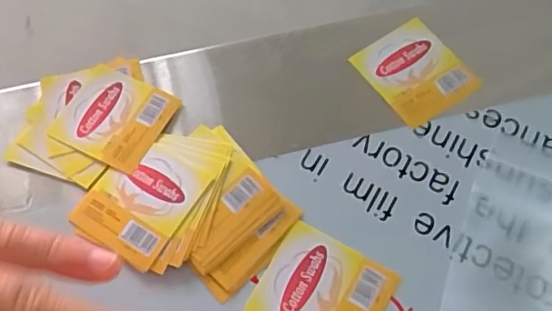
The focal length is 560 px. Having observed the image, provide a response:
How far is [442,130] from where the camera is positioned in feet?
0.740

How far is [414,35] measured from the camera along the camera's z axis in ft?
0.810

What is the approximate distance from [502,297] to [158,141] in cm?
14.2

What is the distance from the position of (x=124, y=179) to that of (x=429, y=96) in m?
0.130

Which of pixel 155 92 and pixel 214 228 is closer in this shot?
pixel 214 228

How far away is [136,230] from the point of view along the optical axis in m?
0.208

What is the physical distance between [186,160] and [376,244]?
0.080 m

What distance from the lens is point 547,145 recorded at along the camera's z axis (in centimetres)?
22.4

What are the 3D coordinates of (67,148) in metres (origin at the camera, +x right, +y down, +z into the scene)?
(-0.085, -0.003, 0.226)

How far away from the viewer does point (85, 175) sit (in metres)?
0.221

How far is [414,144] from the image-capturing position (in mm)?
224

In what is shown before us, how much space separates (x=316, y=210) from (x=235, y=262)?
0.037m

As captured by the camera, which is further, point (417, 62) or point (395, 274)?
point (417, 62)

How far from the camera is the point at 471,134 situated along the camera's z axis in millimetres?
226

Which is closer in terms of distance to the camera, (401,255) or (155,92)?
(401,255)

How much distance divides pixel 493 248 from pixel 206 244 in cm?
10.5

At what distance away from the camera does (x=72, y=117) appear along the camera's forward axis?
0.233 meters

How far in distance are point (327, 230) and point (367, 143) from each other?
1.58 inches

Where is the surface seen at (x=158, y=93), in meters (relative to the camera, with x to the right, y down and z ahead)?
(-0.050, -0.026, 0.236)

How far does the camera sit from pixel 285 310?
7.71 inches

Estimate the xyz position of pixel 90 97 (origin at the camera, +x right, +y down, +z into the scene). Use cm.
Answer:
(-7.9, -2.5, 23.7)
